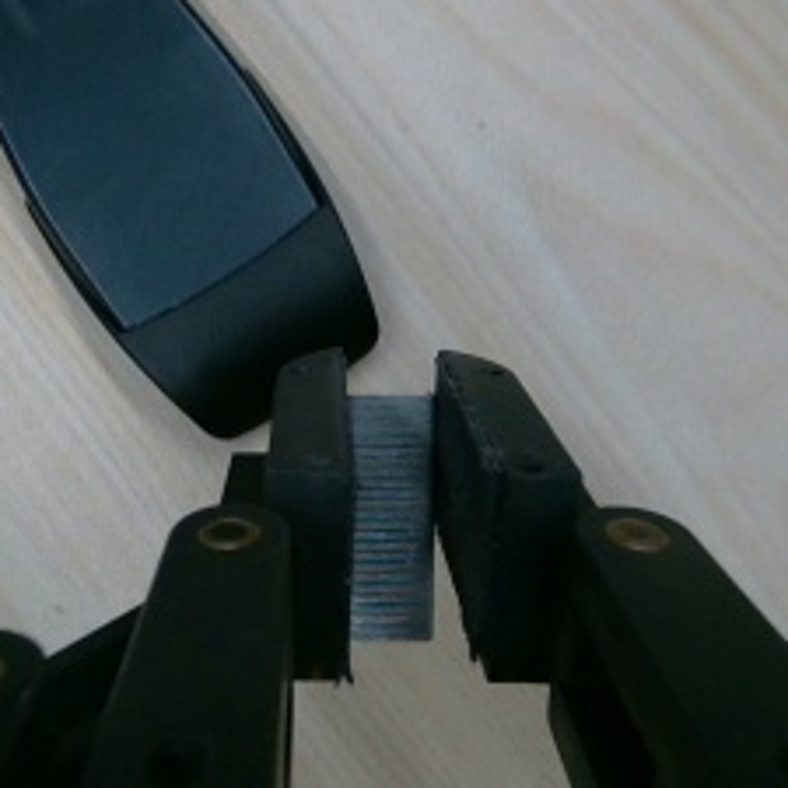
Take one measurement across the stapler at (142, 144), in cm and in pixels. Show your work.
True span ≈ 4.8 cm
Endpoints: (36, 213), (248, 77)
Span in the image = √((248 - 36)² + (213 - 77)²) = 252 px
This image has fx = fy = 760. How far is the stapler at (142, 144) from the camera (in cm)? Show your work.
Distance = focal length · true span / span in the image = 760 · 4.8 / 252 = 14.5 cm
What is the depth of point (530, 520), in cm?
7.4
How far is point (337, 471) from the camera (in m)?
0.08
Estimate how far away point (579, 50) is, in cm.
16.0
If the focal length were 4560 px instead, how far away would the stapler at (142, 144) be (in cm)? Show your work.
Distance = focal length · true span / span in the image = 4560 · 4.8 / 252 = 86.9 cm
